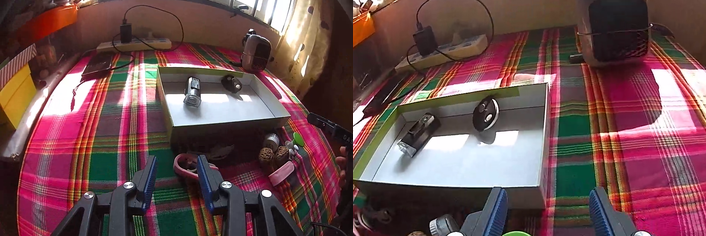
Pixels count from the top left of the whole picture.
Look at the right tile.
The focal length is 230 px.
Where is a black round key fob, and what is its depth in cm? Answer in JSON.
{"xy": [485, 117], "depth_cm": 27.1}
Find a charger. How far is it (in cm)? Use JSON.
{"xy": [425, 40], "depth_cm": 47.9}
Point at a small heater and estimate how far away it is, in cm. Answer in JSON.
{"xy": [612, 26], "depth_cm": 29.8}
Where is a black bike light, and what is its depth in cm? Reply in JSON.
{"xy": [417, 134], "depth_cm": 26.9}
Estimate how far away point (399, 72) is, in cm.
50.2
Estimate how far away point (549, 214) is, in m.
0.19
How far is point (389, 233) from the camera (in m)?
0.19
